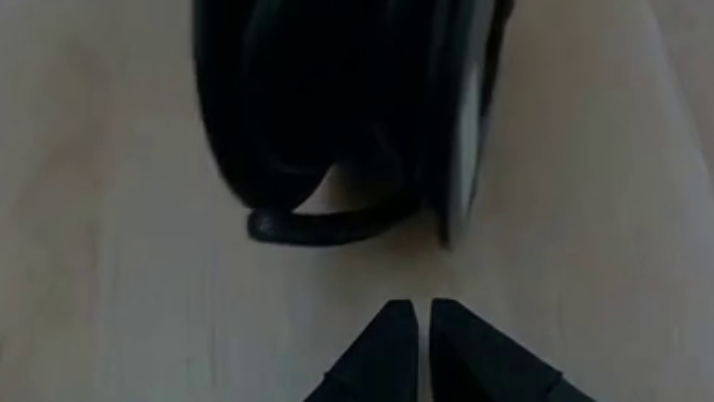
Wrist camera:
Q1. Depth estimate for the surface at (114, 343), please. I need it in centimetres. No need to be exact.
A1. About 12cm.

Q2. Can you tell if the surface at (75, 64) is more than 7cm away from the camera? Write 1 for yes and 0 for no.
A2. 1

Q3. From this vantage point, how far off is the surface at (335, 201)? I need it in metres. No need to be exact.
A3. Maybe 0.12m.

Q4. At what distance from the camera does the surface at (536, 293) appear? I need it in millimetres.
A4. It's 110mm away.

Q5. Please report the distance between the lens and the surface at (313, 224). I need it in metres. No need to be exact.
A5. Roughly 0.09m.

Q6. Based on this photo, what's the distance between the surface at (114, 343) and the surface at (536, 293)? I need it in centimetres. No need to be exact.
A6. Straight line: 8cm.

